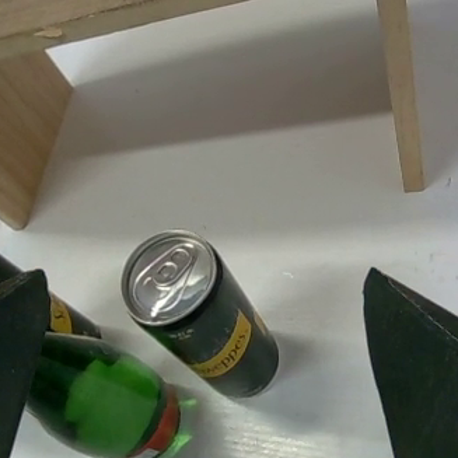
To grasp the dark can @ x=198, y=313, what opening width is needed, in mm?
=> 54 millimetres
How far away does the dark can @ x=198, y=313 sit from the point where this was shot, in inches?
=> 10.8 inches
